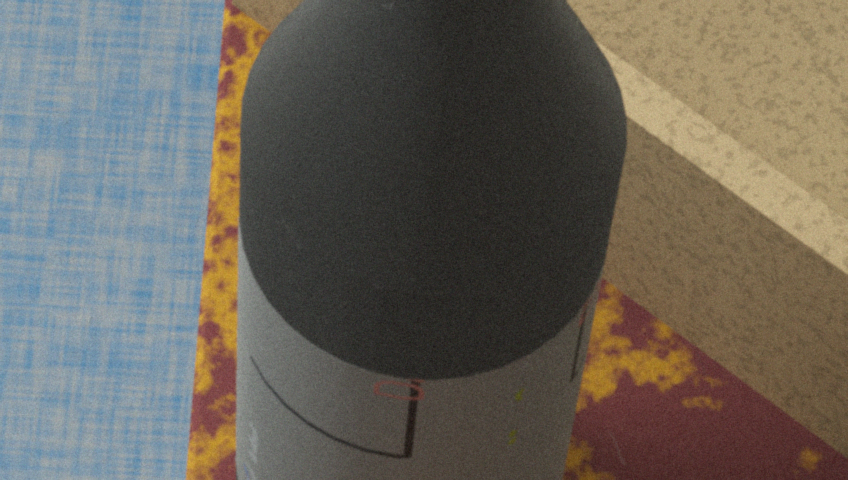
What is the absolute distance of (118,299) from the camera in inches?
71.34

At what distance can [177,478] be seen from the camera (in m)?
1.762

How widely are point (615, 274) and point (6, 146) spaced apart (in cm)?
102.1

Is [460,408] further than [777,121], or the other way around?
[777,121]

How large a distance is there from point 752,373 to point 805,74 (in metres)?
0.093

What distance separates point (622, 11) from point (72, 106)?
984 mm

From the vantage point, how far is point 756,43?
91.3cm

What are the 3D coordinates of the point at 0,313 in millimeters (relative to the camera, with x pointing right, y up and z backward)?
(-220, -38, -1804)

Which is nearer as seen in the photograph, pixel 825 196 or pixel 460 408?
pixel 460 408

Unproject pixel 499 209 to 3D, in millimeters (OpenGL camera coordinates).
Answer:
(14, 6, -652)

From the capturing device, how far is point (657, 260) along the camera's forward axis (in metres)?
0.853

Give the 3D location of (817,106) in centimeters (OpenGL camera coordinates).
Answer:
(10.2, 3.5, -90.5)

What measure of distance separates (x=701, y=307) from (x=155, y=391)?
0.956m

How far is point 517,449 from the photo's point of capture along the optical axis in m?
0.734

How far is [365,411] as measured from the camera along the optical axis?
0.707 meters

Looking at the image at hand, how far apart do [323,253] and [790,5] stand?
0.290m

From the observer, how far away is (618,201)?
846 millimetres

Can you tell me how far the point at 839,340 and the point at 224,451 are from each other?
15.2cm

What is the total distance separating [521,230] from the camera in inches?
25.88

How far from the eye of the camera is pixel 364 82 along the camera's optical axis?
2.095ft
